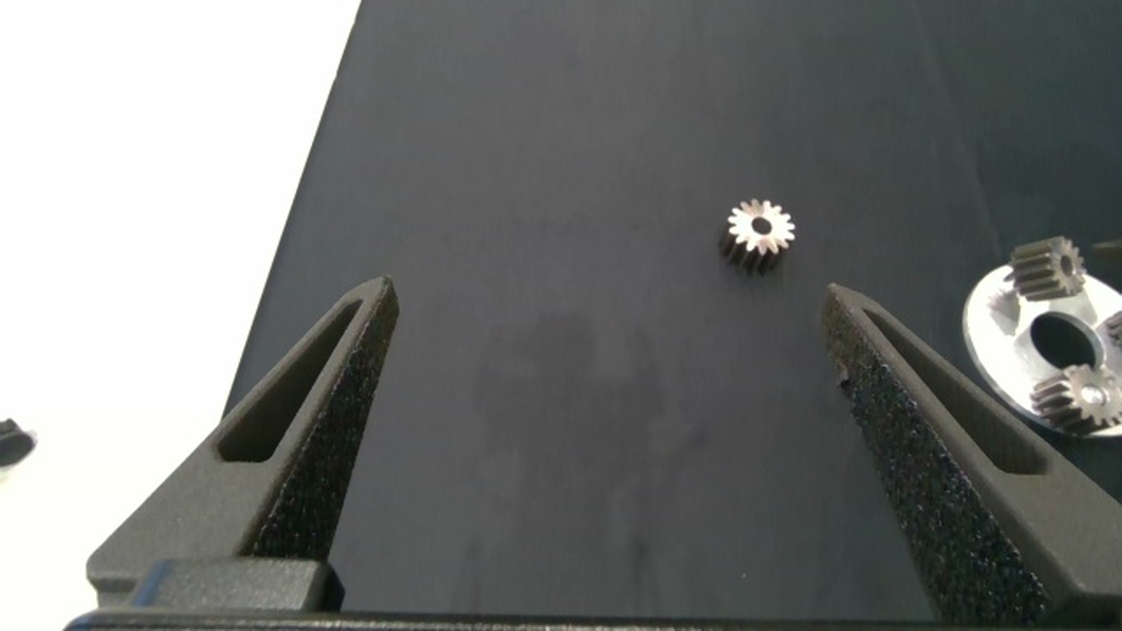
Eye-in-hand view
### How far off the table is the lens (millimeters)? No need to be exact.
381

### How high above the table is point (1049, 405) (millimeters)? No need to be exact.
23

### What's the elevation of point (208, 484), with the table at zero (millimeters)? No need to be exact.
306

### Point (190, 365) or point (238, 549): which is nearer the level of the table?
point (190, 365)

